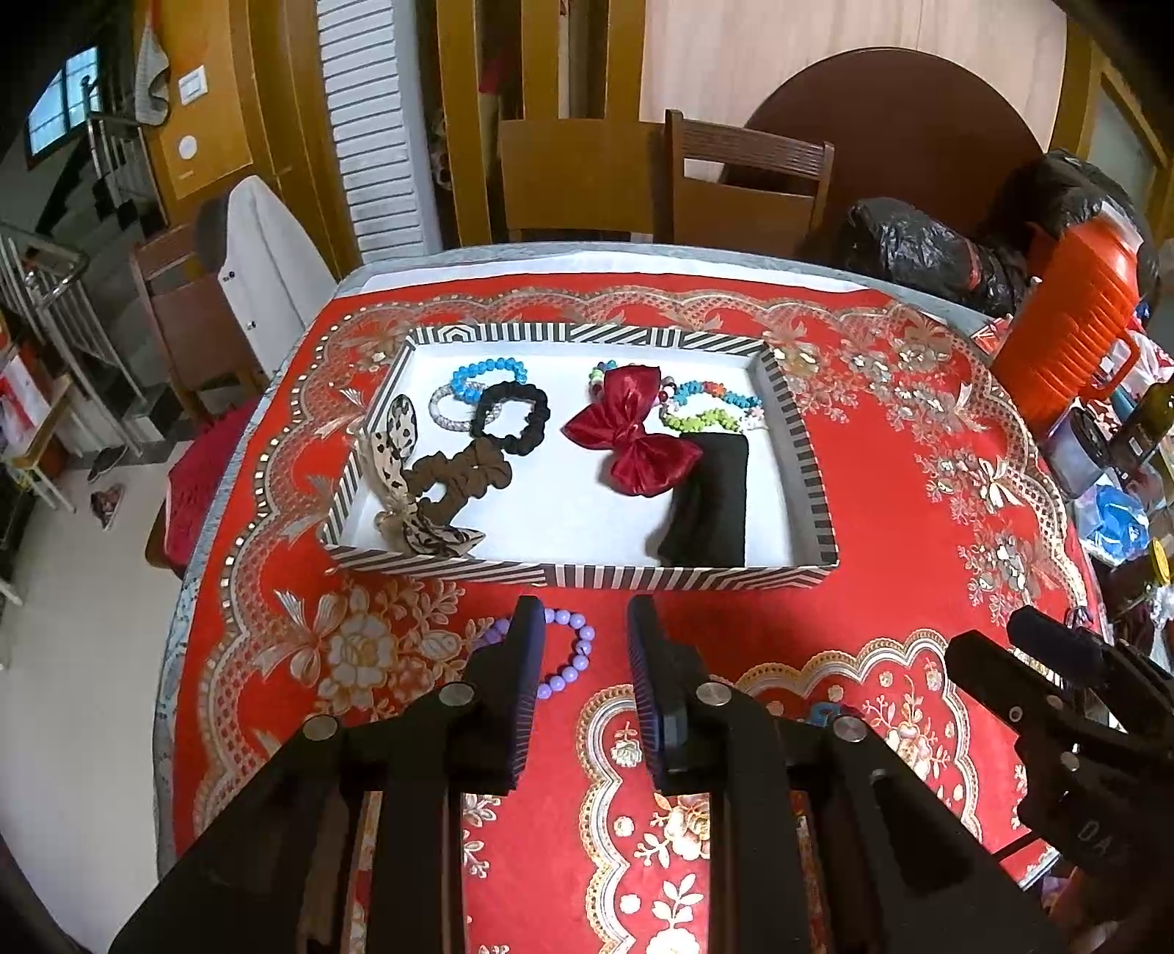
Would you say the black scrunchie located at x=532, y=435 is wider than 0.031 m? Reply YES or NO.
YES
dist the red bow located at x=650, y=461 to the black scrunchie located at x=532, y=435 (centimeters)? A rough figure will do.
About 9 cm apart.
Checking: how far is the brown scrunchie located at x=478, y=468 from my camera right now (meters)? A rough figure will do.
It's 0.31 m away.
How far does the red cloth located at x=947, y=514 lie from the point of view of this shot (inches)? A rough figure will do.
Approximately 12 in.
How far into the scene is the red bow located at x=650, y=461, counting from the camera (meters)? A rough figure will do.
It's roughly 0.31 m from the lens.
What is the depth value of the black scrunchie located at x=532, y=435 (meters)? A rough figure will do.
0.34 m.
